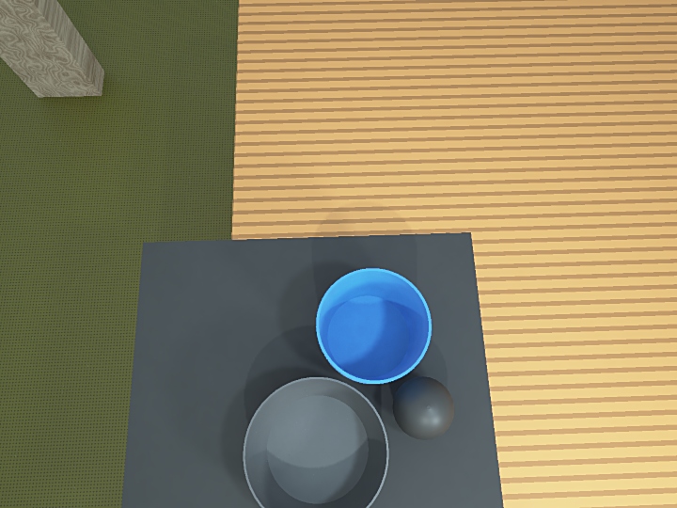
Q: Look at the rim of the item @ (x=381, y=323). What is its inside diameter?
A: About 12 cm.
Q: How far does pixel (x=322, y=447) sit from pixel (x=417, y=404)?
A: About 13 cm.
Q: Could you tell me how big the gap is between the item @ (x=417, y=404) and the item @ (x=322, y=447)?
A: About 2 cm.
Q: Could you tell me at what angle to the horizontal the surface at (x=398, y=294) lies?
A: About 83°.
